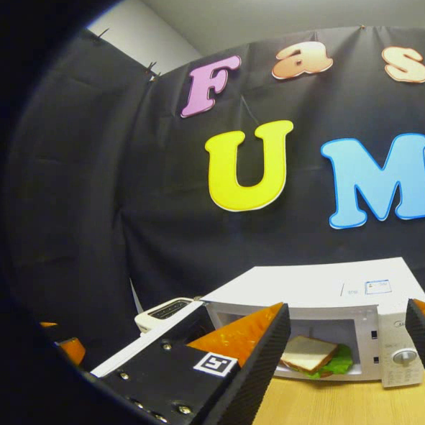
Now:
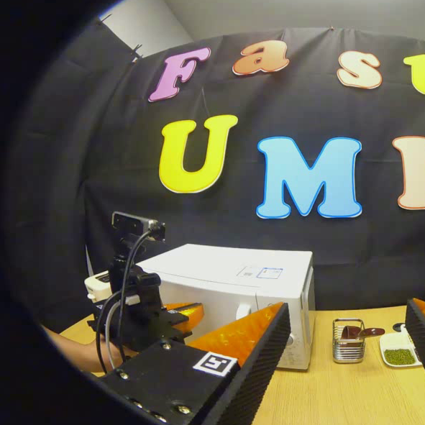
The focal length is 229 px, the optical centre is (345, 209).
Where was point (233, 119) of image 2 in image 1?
[288, 125]
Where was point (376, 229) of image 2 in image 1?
out of view
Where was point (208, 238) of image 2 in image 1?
[277, 257]
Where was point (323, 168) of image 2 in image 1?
[395, 168]
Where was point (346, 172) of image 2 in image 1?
[420, 169]
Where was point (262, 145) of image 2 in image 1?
[325, 150]
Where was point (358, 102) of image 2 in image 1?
[413, 97]
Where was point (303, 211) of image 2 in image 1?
[381, 216]
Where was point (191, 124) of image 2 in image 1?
[239, 135]
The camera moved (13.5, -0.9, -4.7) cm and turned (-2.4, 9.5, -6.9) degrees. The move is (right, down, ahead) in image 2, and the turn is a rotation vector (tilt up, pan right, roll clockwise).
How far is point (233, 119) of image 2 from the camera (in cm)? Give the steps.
In image 1: (288, 125)
Lens distortion: too large to triangulate
Depth by eye: about 69.6 cm
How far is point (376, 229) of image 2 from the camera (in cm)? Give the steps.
In image 1: out of view, so can't triangulate
Depth by eye: about 77.0 cm
